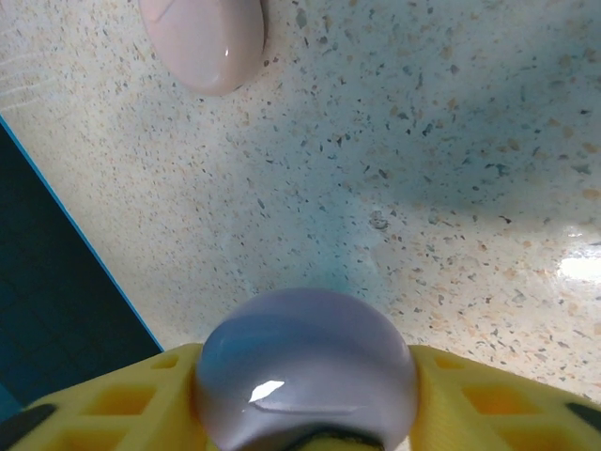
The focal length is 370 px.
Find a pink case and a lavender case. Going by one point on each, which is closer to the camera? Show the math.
Pink case: pixel (202, 38), depth ≈ 11.5 cm
Lavender case: pixel (305, 362), depth ≈ 6.8 cm
Depths: 6.8 < 11.5
Answer: lavender case
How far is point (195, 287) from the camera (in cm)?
29.9
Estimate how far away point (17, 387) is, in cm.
48.4
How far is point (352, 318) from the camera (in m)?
0.074
